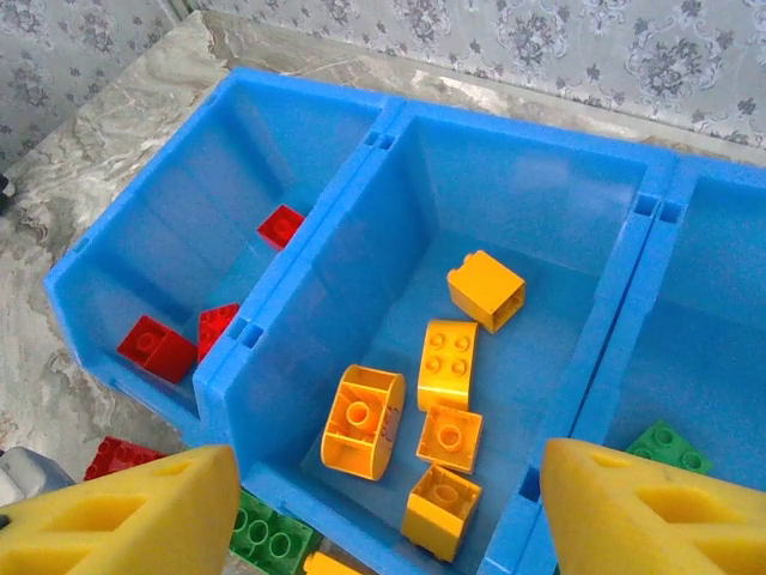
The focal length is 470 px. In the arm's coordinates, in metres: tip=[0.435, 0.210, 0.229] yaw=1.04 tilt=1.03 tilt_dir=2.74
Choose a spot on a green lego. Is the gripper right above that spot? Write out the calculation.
Green lego: pixel (658, 443)
Spot straight below the gripper: (466, 540)
Gap right in the picture ≈ 0.106 m
Gap up in the picture ≈ 0.040 m
Picture right, in the arm's axes = (cos(yaw), sin(yaw)) = (cos(1.04), sin(1.04)) = (0.506, 0.862)
Picture up, in the arm's axes = (-sin(yaw), cos(yaw)) = (-0.862, 0.506)
Move = gap right * picture right + gap up * picture up = 0.106 * (0.506, 0.862) + 0.040 * (-0.862, 0.506) = (0.019, 0.112) m
Goal = tip + move = (0.435, 0.210) + (0.019, 0.112) = (0.454, 0.322) m
Distance to move = sqrt(0.019^2 + 0.112^2) = 0.114 m
Lined up (within 0.02 m)? 0.114 >= 0.02, so no
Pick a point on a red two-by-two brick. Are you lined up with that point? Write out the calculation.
Red two-by-two brick: pixel (152, 344)
Spot straight below the gripper: (466, 540)
Gap right in the picture ≈ -0.207 m
Gap up in the picture ≈ 0.127 m
Picture right, in the arm's axes = (cos(yaw), sin(yaw)) = (cos(1.04), sin(1.04)) = (0.506, 0.862)
Picture up, in the arm's axes = (-sin(yaw), cos(yaw)) = (-0.862, 0.506)
Move = gap right * picture right + gap up * picture up = -0.207 * (0.506, 0.862) + 0.127 * (-0.862, 0.506) = (-0.214, -0.114) m
Goal = tip + move = (0.435, 0.210) + (-0.214, -0.114) = (0.221, 0.096) m
Distance to move = sqrt((-0.214)^2 + (-0.114)^2) = 0.242 m
Lined up (within 0.02 m)? 0.242 >= 0.02, so no
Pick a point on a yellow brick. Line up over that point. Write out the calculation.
Yellow brick: pixel (485, 288)
Spot straight below the gripper: (466, 540)
Gap right in the picture ≈ 0.029 m
Gap up in the picture ≈ 0.140 m
Picture right, in the arm's axes = (cos(yaw), sin(yaw)) = (cos(1.04), sin(1.04)) = (0.506, 0.862)
Picture up, in the arm's axes = (-sin(yaw), cos(yaw)) = (-0.862, 0.506)
Move = gap right * picture right + gap up * picture up = 0.029 * (0.506, 0.862) + 0.140 * (-0.862, 0.506) = (-0.106, 0.096) m
Goal = tip + move = (0.435, 0.210) + (-0.106, 0.096) = (0.329, 0.306) m
Distance to move = sqrt((-0.106)^2 + 0.096^2) = 0.143 m
Lined up to begin with (within 0.02 m)? 0.143 >= 0.02, so no
